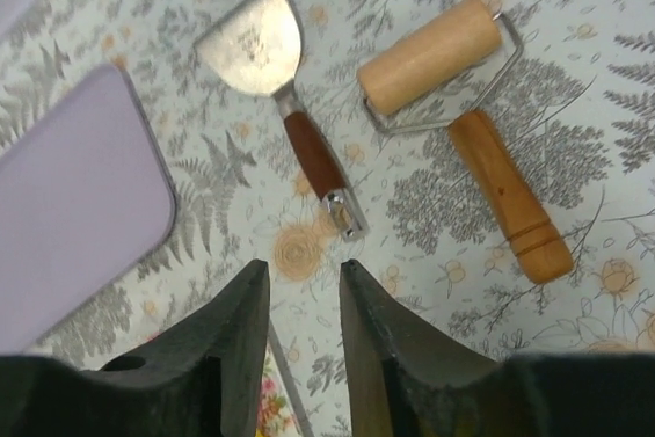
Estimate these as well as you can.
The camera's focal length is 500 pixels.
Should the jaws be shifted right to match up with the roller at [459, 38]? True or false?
true

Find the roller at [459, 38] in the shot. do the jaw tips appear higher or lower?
lower

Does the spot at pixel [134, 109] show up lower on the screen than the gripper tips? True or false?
false

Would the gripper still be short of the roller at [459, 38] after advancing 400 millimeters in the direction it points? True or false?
false

